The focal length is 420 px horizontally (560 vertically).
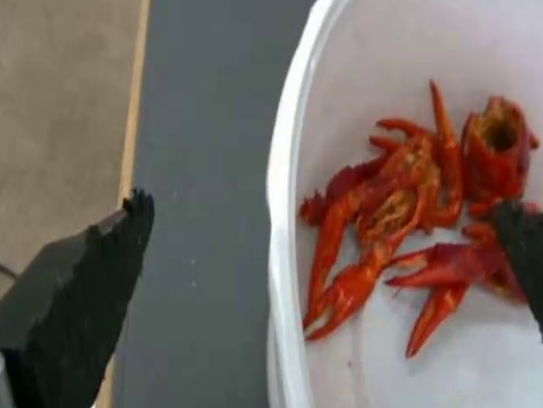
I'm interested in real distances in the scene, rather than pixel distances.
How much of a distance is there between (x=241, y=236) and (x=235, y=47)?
8.5cm

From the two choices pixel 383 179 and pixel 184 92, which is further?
pixel 184 92

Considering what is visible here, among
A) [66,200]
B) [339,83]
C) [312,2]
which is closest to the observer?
[339,83]

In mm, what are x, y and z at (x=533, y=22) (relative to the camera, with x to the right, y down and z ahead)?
(115, -60, 178)

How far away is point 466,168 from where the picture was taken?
195 mm

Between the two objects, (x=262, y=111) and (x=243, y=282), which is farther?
(x=262, y=111)

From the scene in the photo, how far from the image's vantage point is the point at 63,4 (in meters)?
1.140

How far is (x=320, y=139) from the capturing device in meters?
0.186

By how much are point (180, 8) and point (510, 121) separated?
0.573ft

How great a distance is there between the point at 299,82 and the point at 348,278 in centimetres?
9.7

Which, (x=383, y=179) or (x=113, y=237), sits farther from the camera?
(x=383, y=179)

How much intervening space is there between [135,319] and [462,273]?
0.138 meters

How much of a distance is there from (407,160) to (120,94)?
1019mm

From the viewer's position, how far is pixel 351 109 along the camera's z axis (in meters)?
0.188

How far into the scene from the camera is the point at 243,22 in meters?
0.238

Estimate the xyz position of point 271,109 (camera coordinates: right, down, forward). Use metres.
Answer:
(0.000, -0.037, 0.220)

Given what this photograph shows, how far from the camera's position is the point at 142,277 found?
0.580 ft

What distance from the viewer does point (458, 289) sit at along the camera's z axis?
179 mm

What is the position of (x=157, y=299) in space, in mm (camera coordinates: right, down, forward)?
(-47, 30, 175)

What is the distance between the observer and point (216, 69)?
0.223m

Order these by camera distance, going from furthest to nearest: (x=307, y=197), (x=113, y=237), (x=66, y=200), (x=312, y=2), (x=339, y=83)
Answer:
(x=66, y=200) > (x=312, y=2) > (x=307, y=197) > (x=339, y=83) > (x=113, y=237)

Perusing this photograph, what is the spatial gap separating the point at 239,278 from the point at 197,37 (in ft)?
0.344

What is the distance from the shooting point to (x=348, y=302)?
0.606 feet
